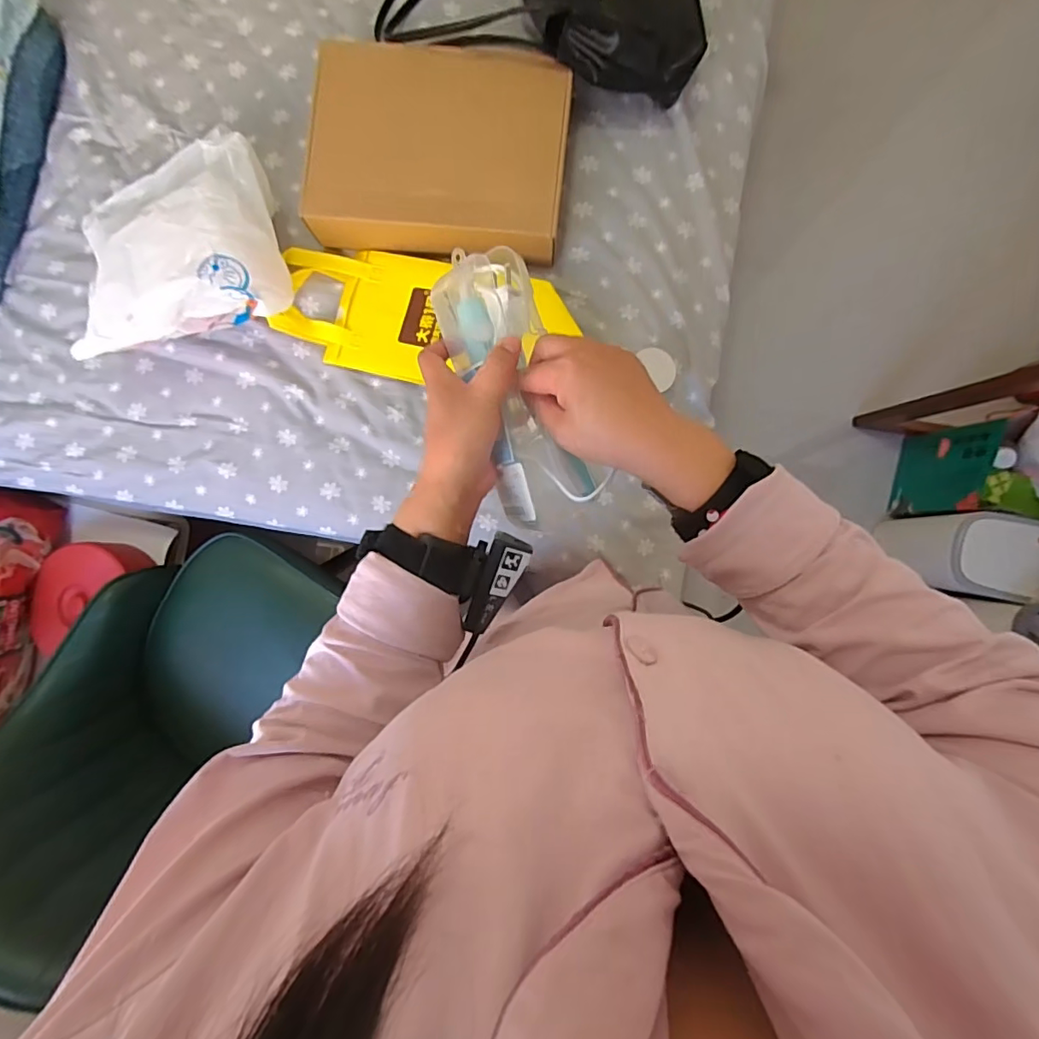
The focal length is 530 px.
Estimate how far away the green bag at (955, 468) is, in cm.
112.4
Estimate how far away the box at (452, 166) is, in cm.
77.0
